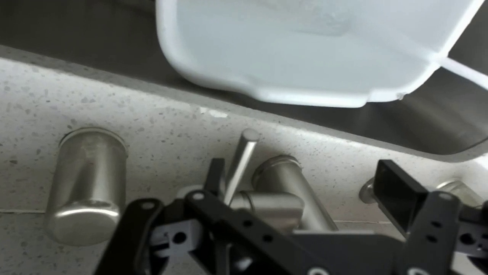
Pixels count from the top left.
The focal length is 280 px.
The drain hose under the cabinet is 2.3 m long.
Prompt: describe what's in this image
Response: A wrist-camera view looks down on a speckled counter with brushed metal fixtures, next to a sink holding a white plastic tub, with black gripper parts along the bottom edge.

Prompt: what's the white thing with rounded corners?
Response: It's a plastic tub.

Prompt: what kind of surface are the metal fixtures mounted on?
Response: They're on a pale speckled countertop.

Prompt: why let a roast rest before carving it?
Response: Resting lets the juices settle so less runs out when you cut it.

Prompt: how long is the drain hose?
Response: The drain hose is 2.3 m long.

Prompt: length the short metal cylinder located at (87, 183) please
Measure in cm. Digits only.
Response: 7.8

